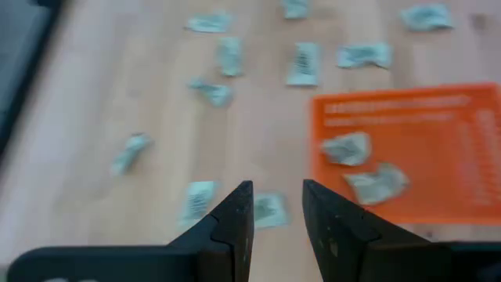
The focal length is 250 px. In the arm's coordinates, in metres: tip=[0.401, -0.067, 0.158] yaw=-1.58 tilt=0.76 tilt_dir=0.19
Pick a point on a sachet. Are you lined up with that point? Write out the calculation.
Sachet: at (268, 211)
Going straight down, the gripper lands at: (293, 222)
Error right in the picture ≈ -0.024 m
Error up in the picture ≈ 0.012 m
Picture right, in the arm's axes = (cos(yaw), sin(yaw)) = (cos(-1.58), sin(-1.58)) = (-0.009, -1.000)
Picture up, in the arm's axes = (-sin(yaw), cos(yaw)) = (1.000, -0.009)
Move = error right * picture right + error up * picture up = -0.024 * (-0.009, -1.000) + 0.012 * (1.000, -0.009) = (0.012, 0.024) m
Goal = tip + move = (0.401, -0.067) + (0.012, 0.024) = (0.413, -0.043) m
Length of the move = sqrt(0.012^2 + 0.024^2) = 0.027 m
Lined up (within 0.02 m)? 0.027 >= 0.02, so no
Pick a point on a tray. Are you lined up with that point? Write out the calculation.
Tray: at (407, 149)
Going straight down, the gripper lands at: (293, 222)
Error right in the picture ≈ 0.119 m
Error up in the picture ≈ 0.067 m
Picture right, in the arm's axes = (cos(yaw), sin(yaw)) = (cos(-1.58), sin(-1.58)) = (-0.009, -1.000)
Picture up, in the arm's axes = (-sin(yaw), cos(yaw)) = (1.000, -0.009)
Move = error right * picture right + error up * picture up = 0.119 * (-0.009, -1.000) + 0.067 * (1.000, -0.009) = (0.066, -0.120) m
Goal = tip + move = (0.401, -0.067) + (0.066, -0.120) = (0.467, -0.187) m
Length of the move = sqrt(0.066^2 + (-0.120)^2) = 0.137 m
Lined up (within 0.02 m)? 0.137 >= 0.02, so no
